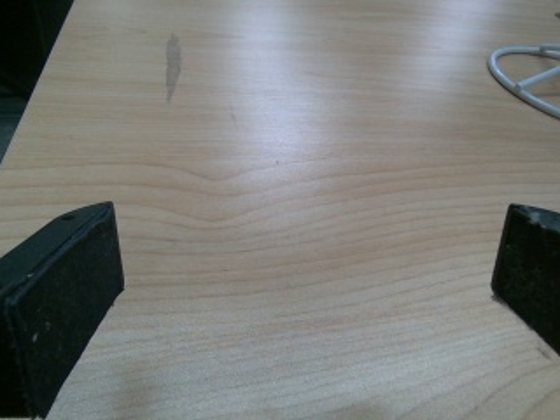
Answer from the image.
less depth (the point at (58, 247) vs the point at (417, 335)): point at (58, 247)
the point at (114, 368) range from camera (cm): 11
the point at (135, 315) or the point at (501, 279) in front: point at (501, 279)
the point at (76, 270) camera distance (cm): 7
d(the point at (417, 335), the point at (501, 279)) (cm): 5
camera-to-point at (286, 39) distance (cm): 29
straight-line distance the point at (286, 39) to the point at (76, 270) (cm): 27
